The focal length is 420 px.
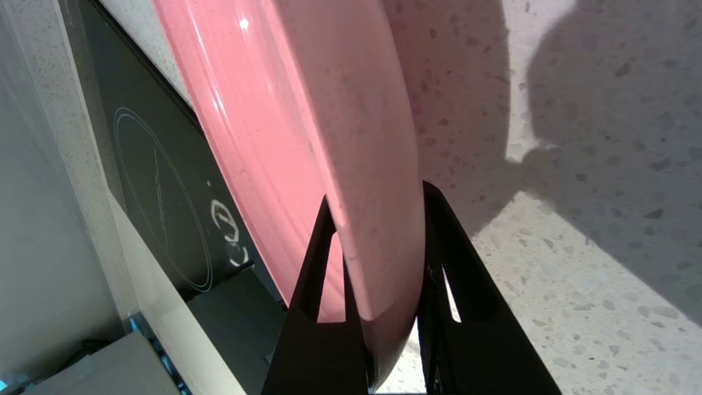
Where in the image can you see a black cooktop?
(158, 190)

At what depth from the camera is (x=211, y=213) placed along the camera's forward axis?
327mm

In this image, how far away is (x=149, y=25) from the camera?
0.956 feet

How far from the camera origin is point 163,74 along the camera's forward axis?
0.31 metres

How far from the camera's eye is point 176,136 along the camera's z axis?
0.32 metres

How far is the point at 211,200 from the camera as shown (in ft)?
1.03

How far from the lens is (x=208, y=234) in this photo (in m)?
0.35
